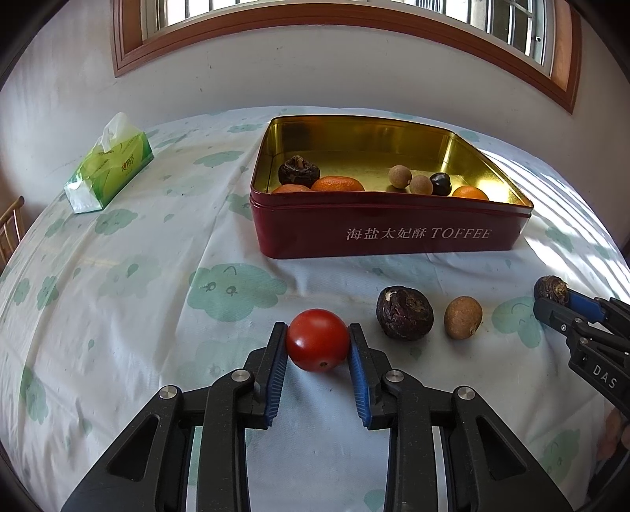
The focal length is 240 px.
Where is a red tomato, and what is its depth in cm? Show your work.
Pixel: (317, 339)
Edges: (286, 340), (349, 340)
Size in the image = 349 - 286 = 63 px
True size ≈ 2.8 cm
Distance = focal length · true size / size in the image = 240 · 2.8 / 63 = 10.7 cm
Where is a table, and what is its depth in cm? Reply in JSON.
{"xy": [138, 295], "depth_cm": 14.0}
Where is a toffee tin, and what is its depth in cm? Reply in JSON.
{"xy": [393, 236], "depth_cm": 15.6}
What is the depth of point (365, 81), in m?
0.477
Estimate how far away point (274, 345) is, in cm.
9.4
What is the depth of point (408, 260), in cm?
16.6
